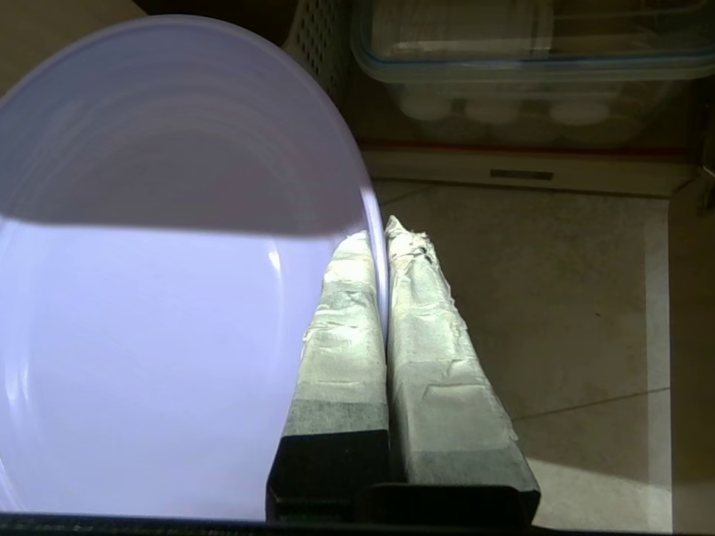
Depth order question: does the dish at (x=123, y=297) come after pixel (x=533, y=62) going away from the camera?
No.
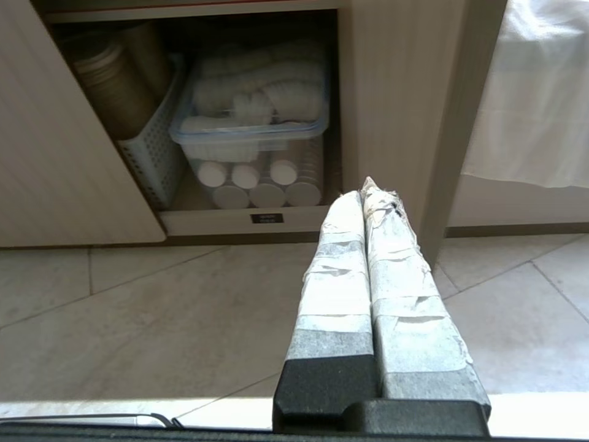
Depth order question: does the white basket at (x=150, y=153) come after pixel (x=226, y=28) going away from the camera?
No.
